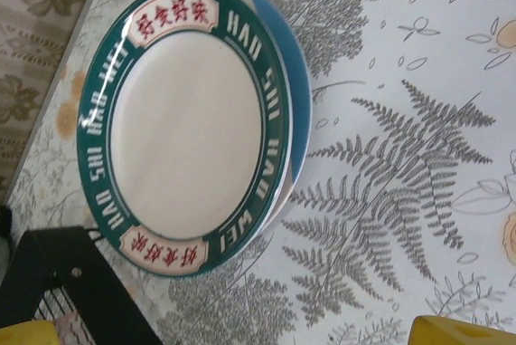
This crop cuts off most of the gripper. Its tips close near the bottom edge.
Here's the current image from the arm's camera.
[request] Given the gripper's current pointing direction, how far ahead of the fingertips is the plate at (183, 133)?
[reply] Close to 191 mm.
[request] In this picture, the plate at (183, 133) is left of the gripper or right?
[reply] That's left.
